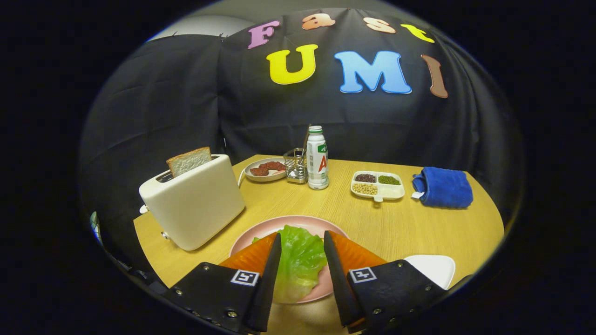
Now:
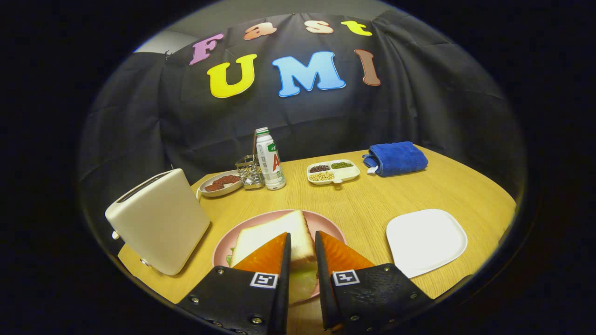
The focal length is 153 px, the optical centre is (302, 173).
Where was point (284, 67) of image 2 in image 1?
[347, 62]
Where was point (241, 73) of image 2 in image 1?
[301, 62]
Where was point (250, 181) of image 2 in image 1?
[294, 174]
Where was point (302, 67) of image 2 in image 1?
[367, 64]
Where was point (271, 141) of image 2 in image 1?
[322, 142]
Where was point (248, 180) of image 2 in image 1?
[293, 173]
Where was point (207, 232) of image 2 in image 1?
[238, 216]
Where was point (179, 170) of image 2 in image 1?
[225, 157]
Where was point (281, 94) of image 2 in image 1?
[342, 89]
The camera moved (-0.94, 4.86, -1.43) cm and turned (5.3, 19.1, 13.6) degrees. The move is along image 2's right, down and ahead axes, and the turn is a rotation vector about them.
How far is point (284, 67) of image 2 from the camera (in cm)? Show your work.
In image 1: (347, 62)
Lens distortion: too large to triangulate
Depth ≈ 61.4 cm
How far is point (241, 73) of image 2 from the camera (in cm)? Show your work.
In image 1: (301, 62)
Lens distortion: too large to triangulate
Depth ≈ 61.6 cm
